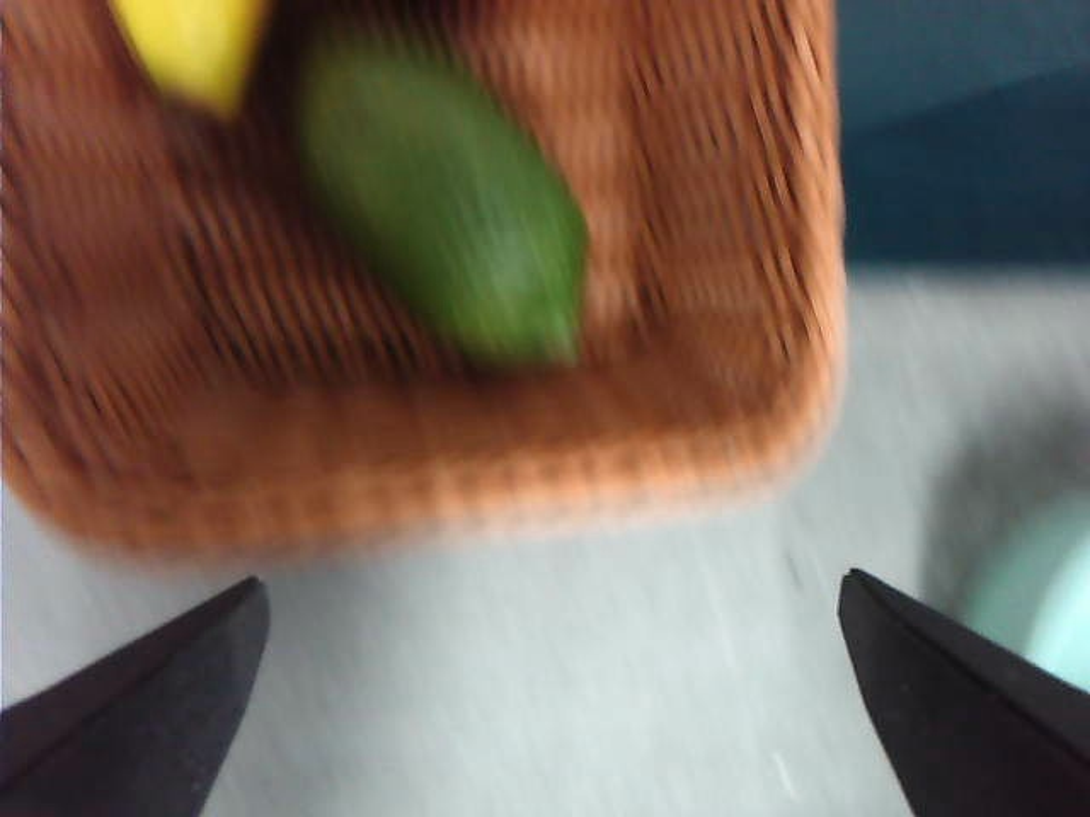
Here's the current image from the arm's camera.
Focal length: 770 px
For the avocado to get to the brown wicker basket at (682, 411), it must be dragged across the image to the right.
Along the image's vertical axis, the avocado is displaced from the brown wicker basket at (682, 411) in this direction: up.
